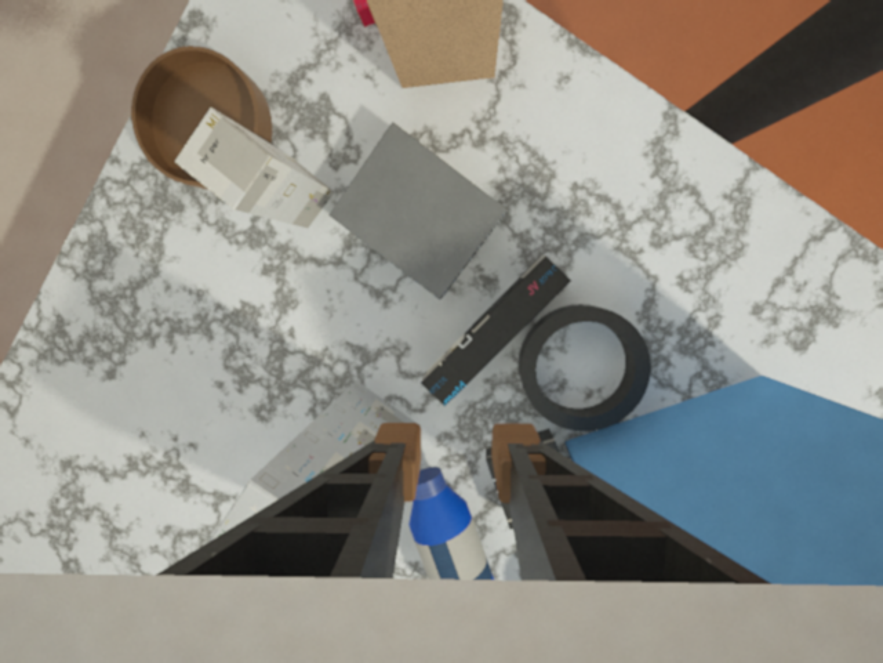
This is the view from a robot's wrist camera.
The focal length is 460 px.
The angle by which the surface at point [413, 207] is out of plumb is 90 deg.
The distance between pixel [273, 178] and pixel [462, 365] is 18.2 cm.
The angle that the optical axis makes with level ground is 81 deg.
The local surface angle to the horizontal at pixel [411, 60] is 90 deg.
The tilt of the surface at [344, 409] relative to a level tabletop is 90 deg.
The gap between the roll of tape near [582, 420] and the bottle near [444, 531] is 9.2 cm.
